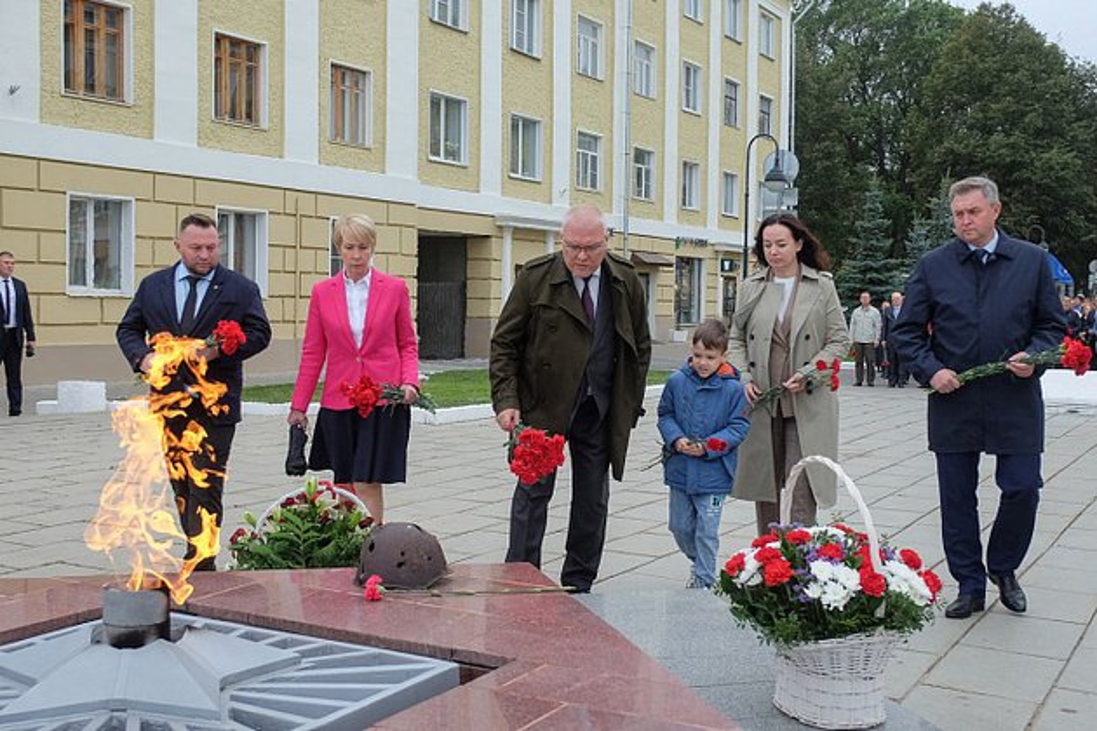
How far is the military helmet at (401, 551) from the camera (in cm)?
446.9
